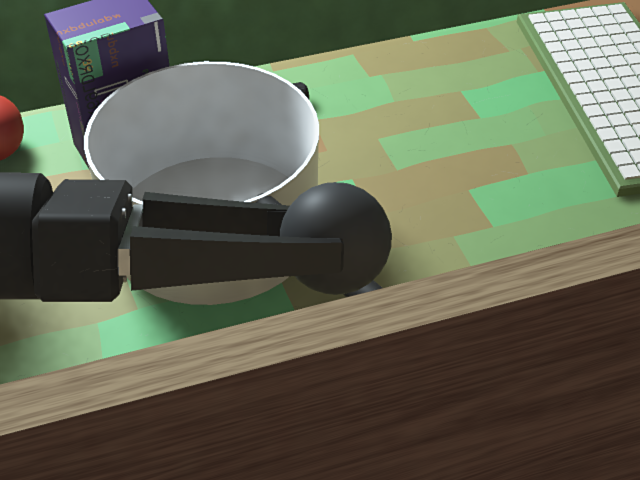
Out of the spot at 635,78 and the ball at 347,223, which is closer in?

the ball at 347,223

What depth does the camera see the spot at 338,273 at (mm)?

~506 mm

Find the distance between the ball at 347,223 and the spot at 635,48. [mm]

~753 mm

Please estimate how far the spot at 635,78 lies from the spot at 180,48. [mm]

~669 mm

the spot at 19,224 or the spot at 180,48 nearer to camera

the spot at 19,224

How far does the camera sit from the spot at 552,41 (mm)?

~1152 mm

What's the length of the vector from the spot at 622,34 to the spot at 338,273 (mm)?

~770 mm

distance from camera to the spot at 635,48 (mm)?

~1145 mm

